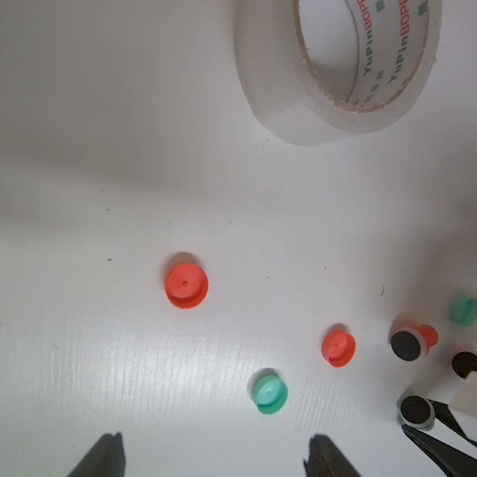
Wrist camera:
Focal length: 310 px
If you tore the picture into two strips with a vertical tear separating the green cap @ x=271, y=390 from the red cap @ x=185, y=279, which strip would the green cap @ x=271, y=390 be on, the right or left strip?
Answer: right
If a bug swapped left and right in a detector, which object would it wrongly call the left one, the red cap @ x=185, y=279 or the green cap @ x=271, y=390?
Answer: the green cap
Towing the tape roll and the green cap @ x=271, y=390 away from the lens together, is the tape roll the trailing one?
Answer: yes
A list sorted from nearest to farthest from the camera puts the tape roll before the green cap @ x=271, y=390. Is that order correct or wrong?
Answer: correct
